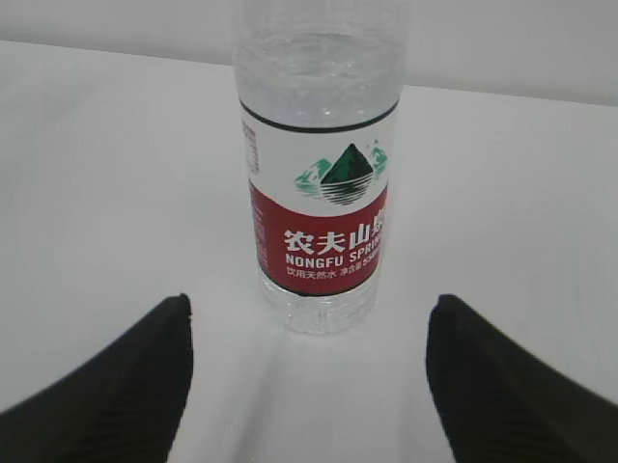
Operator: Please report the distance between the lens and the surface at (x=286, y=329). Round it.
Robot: 25 centimetres
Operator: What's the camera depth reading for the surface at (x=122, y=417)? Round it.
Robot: 8 centimetres
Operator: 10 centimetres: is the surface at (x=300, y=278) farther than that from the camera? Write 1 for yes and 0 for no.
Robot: 1
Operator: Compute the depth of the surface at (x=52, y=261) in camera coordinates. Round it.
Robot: 28 centimetres
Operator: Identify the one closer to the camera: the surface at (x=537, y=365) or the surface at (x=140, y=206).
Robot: The surface at (x=537, y=365)
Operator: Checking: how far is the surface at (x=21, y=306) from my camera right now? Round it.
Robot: 26 centimetres
